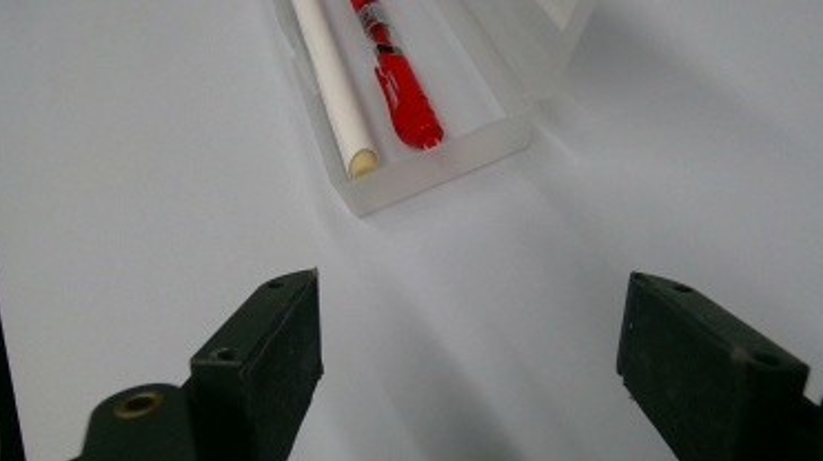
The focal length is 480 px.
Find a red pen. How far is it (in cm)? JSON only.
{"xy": [418, 129], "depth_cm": 17.7}
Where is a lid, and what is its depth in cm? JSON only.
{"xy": [533, 27], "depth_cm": 16.3}
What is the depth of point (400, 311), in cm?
15.5
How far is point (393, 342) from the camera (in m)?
0.151
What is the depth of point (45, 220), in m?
0.210
